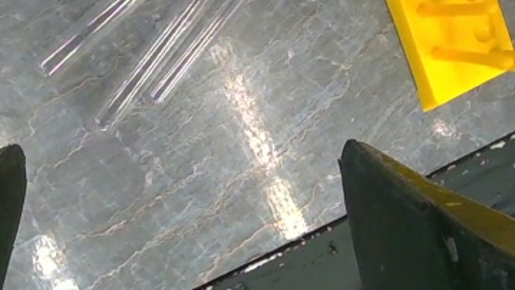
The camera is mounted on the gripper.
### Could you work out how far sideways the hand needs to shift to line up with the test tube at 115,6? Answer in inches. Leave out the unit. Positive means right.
-1.8

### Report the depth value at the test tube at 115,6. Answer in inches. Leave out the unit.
14.2

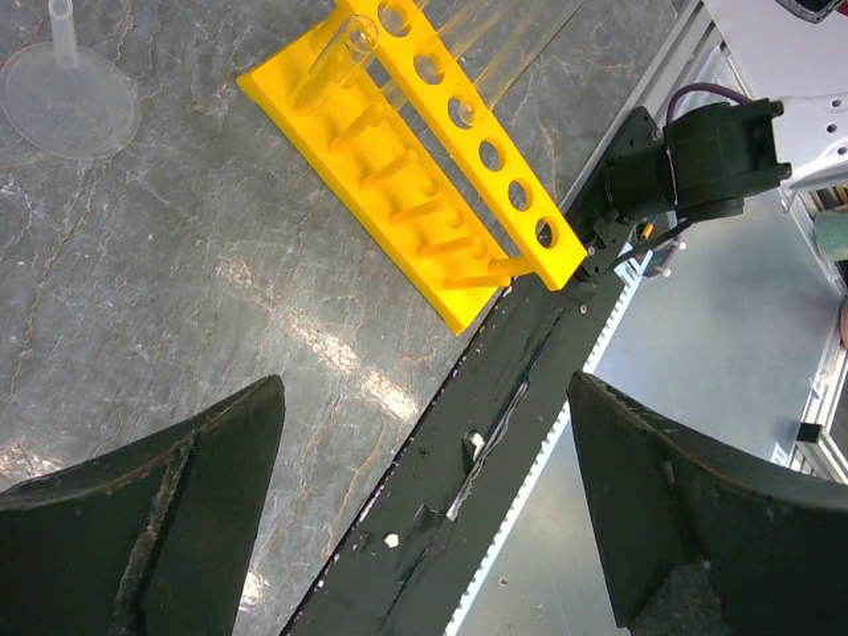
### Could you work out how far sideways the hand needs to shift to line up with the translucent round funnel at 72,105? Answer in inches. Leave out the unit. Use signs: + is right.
-7.8

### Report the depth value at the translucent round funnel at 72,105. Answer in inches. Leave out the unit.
11.2

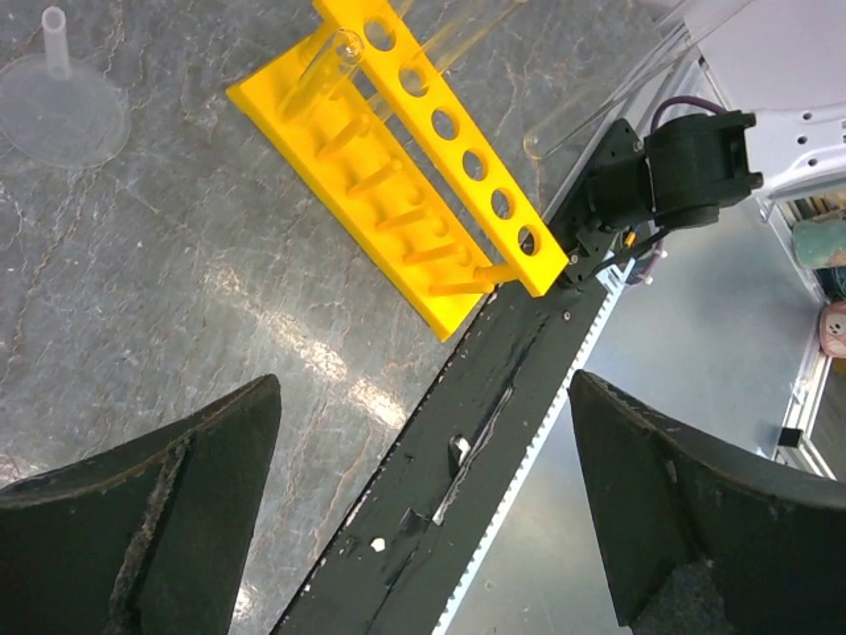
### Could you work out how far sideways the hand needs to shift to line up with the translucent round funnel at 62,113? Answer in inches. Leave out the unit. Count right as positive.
-8.1

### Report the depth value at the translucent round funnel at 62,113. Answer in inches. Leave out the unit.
11.4

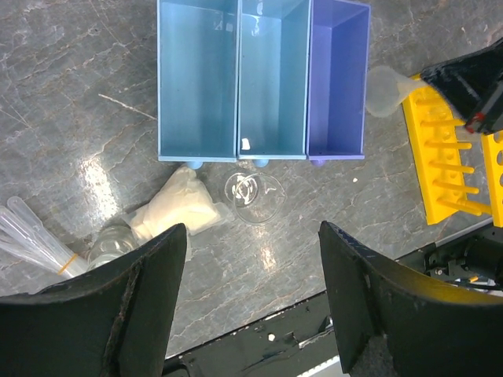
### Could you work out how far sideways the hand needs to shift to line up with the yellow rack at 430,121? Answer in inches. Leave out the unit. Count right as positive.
10.0

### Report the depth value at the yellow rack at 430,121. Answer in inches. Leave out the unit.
17.4

